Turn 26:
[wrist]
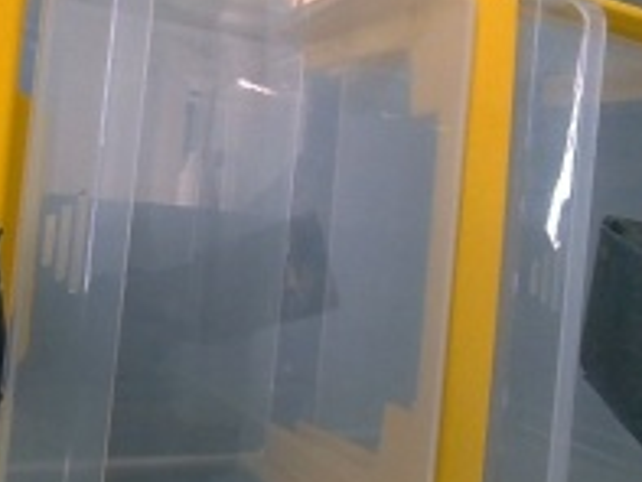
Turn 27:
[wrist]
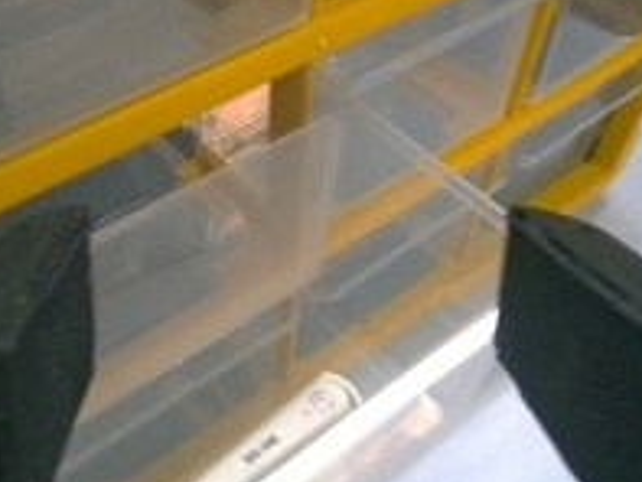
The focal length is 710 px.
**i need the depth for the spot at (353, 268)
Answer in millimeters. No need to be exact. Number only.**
279

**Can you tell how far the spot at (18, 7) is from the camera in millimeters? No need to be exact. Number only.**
126

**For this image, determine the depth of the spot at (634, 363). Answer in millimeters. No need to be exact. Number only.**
80

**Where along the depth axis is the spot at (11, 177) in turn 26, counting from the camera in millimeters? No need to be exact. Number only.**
98

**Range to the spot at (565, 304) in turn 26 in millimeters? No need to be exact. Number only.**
151

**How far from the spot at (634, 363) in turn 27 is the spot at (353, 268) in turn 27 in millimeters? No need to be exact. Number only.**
200

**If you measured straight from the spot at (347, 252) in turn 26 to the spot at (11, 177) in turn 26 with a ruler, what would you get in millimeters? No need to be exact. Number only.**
64

